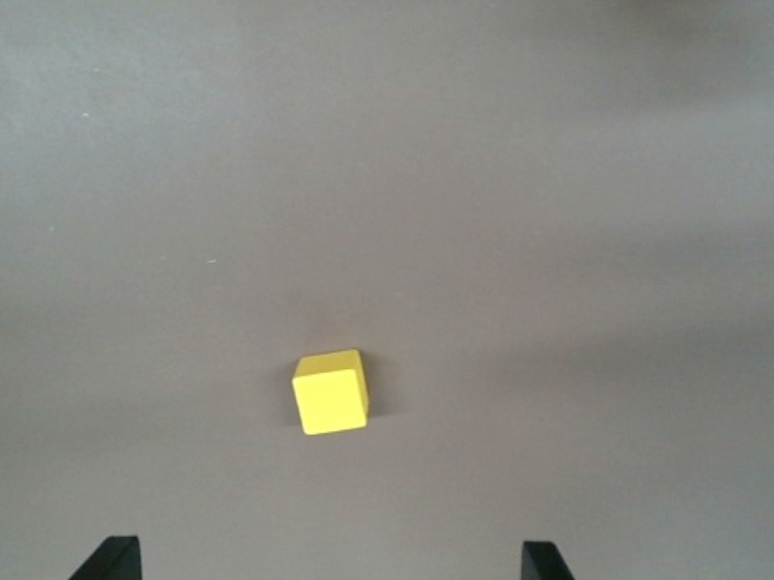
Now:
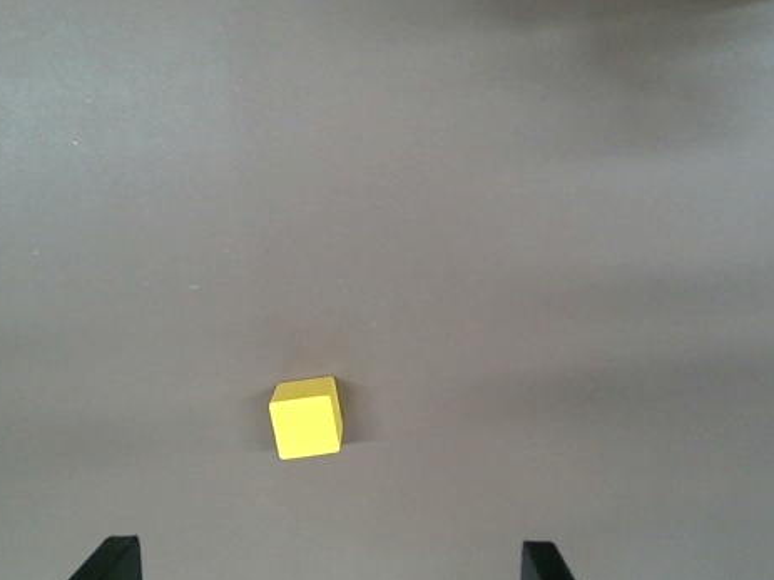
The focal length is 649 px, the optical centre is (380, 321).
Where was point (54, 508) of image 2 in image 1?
[81, 486]
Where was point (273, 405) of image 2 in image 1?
[296, 380]
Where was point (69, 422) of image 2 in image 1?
[92, 400]
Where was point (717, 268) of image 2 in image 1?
[759, 228]
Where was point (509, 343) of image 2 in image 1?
[538, 311]
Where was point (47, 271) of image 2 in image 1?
[63, 248]
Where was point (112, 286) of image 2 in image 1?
[130, 262]
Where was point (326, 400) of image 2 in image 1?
[351, 374]
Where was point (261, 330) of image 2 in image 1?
[283, 303]
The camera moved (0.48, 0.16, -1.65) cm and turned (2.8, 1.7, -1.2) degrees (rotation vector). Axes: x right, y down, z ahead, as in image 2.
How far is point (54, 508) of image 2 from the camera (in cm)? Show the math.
Same point in image 1: (81, 486)
Lens distortion: small
Corrected for the turn = (81, 486) rotated by (-2.8, -1.7, 1.2) degrees = (49, 516)
Disparity in y = 516 - 508 = 8 px, too small to triangulate
Depth: about 58.6 cm
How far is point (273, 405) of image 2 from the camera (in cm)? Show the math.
Same point in image 1: (296, 380)
Lens distortion: small
Corrected for the turn = (296, 380) rotated by (-2.8, -1.7, 1.2) degrees = (274, 410)
Disparity in y = 410 - 405 = 5 px, too small to triangulate
Depth: about 50.0 cm
